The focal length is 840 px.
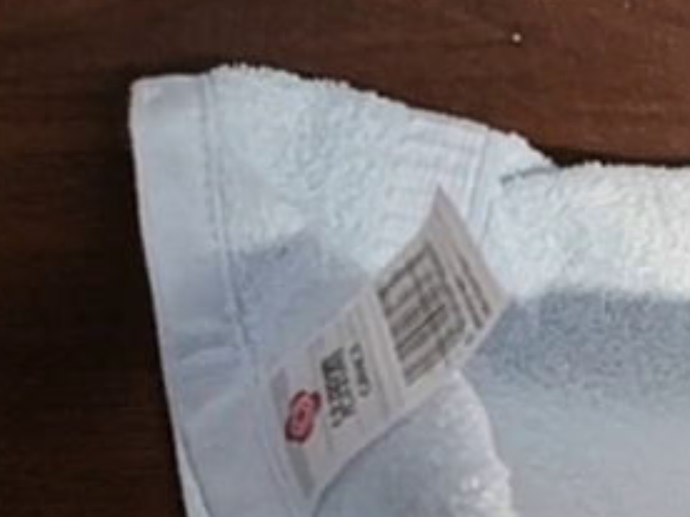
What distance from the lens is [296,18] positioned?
0.648ft

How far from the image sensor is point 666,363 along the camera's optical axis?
20.6cm

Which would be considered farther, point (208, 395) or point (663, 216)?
point (663, 216)

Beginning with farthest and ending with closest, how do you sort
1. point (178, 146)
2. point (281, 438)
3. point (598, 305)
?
1. point (598, 305)
2. point (178, 146)
3. point (281, 438)

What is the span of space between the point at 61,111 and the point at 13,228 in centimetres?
2.8

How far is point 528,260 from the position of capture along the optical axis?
0.199m

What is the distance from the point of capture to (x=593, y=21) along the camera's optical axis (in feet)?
0.745

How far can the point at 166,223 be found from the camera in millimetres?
171

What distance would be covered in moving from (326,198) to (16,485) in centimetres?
8.8

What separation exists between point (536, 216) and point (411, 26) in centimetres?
5.8

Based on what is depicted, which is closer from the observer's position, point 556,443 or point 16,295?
point 16,295

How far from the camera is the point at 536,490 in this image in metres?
0.184

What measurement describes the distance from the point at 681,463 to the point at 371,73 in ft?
0.414

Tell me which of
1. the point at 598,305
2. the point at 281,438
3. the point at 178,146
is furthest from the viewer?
the point at 598,305

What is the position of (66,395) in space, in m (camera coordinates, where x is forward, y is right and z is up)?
(0.165, -0.057, -0.028)

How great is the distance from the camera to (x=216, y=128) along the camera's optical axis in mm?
177

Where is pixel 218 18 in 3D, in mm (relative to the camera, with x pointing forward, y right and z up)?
(191, -30, 56)

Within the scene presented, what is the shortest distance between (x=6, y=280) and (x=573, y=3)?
167mm

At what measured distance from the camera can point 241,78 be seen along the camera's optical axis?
183 mm

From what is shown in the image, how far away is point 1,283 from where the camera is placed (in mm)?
165

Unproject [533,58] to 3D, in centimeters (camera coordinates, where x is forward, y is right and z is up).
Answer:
(21.8, 5.0, 5.4)

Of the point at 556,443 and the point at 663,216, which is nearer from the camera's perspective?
the point at 556,443

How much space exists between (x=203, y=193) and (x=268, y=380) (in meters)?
0.043
